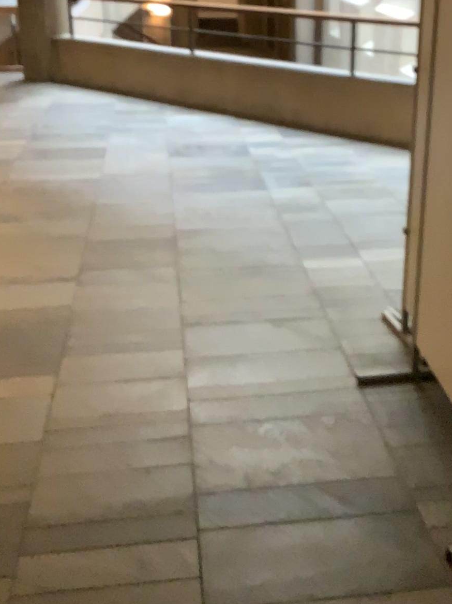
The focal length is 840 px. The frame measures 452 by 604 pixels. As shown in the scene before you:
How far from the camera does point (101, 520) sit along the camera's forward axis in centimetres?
233

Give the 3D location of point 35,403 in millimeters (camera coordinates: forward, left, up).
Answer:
(2884, 635, -335)

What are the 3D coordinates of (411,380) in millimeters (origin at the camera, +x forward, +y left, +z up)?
(2938, -654, -275)

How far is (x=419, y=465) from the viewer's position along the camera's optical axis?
2.50 m

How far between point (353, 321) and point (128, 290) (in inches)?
39.7

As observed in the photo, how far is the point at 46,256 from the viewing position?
13.5 ft

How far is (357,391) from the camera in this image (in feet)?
9.51

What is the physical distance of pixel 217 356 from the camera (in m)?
3.16

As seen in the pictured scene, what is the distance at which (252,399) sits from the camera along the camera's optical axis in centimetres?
287

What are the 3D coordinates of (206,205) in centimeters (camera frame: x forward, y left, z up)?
(483, 12, 56)

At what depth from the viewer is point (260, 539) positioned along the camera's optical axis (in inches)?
88.1

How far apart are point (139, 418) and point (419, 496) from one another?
93 cm

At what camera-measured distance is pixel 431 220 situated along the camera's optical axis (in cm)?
265

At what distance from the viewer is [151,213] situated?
470cm
